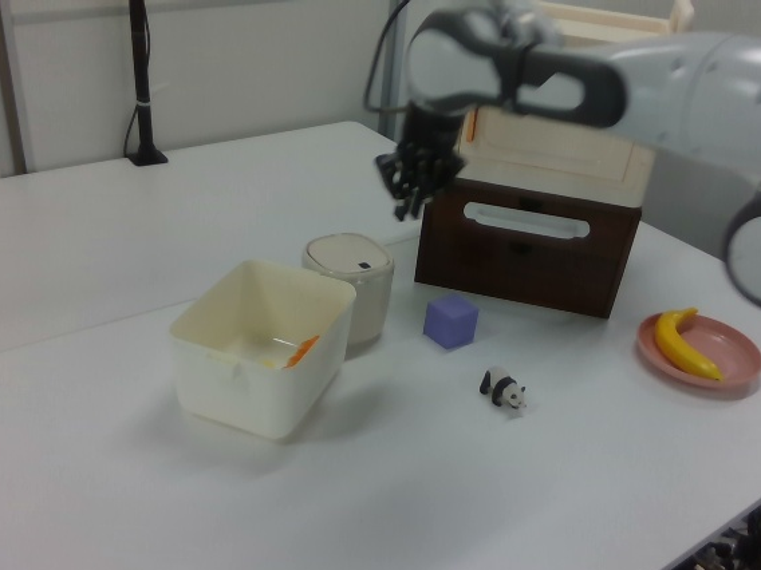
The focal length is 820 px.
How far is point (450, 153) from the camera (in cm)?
107.3
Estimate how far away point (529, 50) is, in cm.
75.5
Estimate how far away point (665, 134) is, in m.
0.714
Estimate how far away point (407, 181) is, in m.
1.075
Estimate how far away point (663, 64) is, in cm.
69.6
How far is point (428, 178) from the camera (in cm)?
108.3
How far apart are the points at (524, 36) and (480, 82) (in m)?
0.096
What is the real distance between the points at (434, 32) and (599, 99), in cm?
19.4
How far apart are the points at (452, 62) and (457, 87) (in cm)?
2.5
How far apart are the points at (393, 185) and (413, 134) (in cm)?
7.7
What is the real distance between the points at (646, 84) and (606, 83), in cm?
3.3
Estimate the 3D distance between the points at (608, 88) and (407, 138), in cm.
35.7
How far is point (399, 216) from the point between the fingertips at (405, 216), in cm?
1.7
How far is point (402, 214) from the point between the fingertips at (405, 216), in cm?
2.0
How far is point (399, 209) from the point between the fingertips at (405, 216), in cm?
2.5
